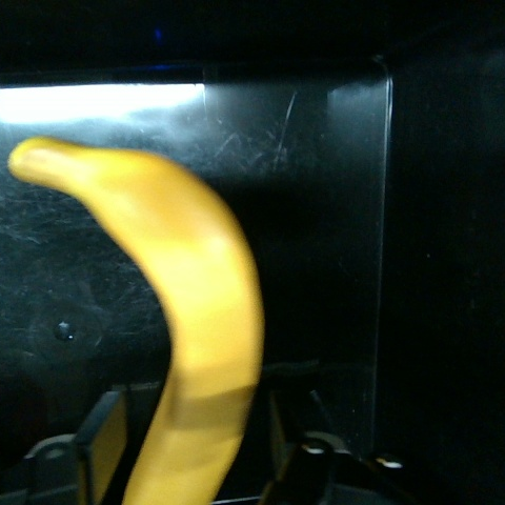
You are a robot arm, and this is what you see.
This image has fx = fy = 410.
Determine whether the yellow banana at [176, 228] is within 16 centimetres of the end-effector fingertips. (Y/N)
Y.
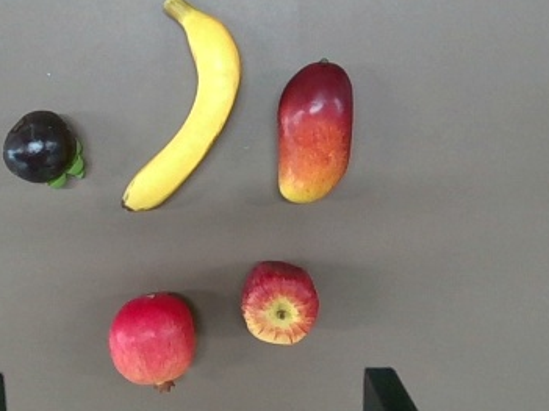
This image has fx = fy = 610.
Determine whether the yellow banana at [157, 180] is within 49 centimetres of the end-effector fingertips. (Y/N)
Y.
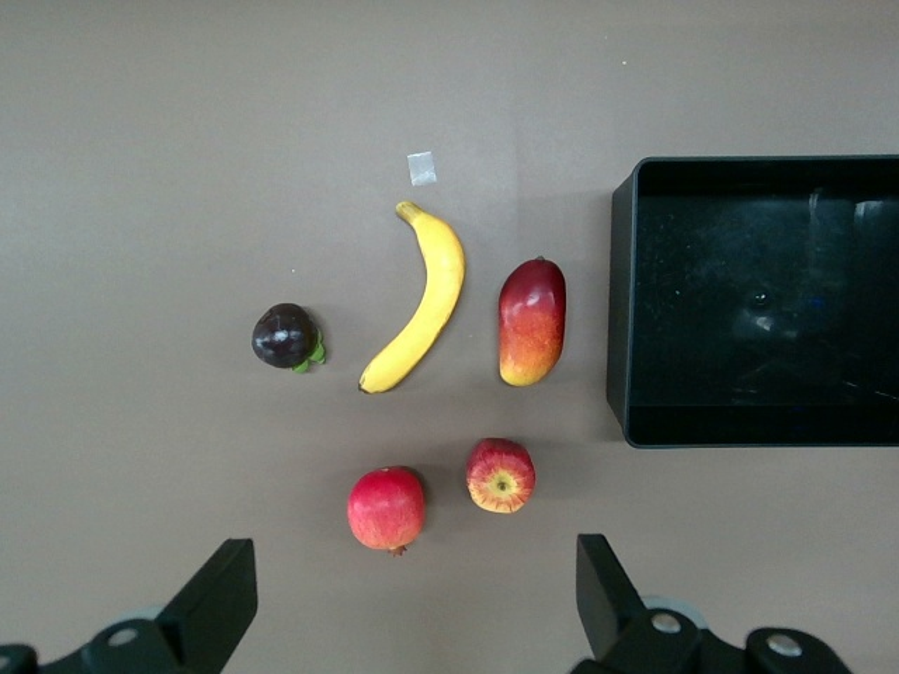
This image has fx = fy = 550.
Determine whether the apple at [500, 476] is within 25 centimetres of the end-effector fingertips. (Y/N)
N.
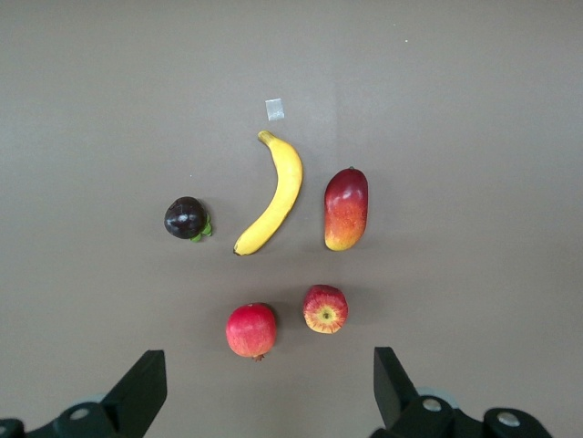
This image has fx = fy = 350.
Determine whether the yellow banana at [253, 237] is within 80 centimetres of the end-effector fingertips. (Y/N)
Y.
